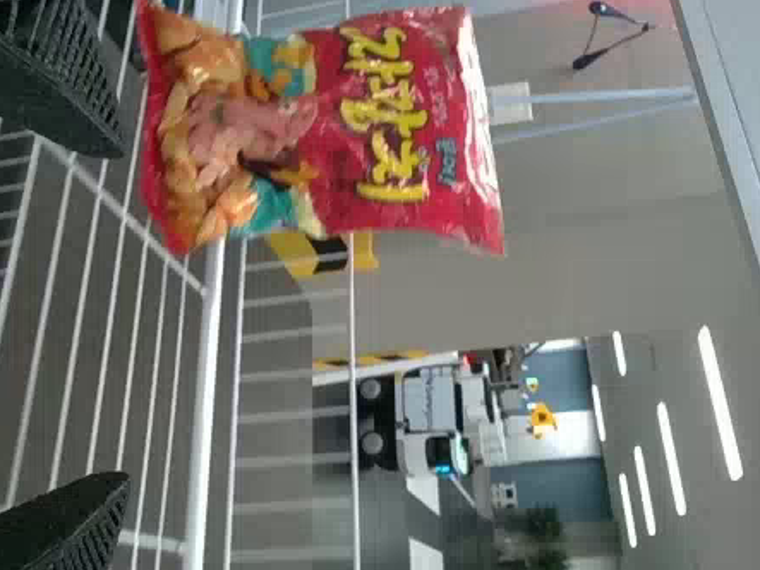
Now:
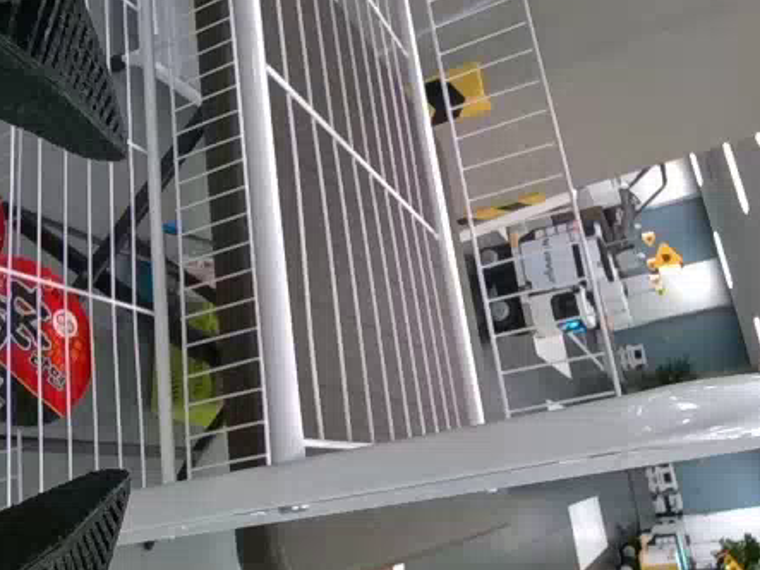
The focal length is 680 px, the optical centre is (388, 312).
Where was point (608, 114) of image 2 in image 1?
[494, 290]
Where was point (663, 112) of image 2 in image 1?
[546, 298]
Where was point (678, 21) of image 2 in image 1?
[567, 223]
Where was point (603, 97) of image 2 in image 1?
[490, 275]
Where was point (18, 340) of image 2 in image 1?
out of view
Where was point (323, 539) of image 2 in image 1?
out of view
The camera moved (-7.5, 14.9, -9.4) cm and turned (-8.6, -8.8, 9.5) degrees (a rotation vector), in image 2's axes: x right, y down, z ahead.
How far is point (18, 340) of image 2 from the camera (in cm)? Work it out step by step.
Match in image 1: out of view, so can't triangulate
Depth ≈ 53.7 cm
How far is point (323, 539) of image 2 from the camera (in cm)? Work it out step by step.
Match in image 1: out of view, so can't triangulate
Depth ≈ 60.9 cm
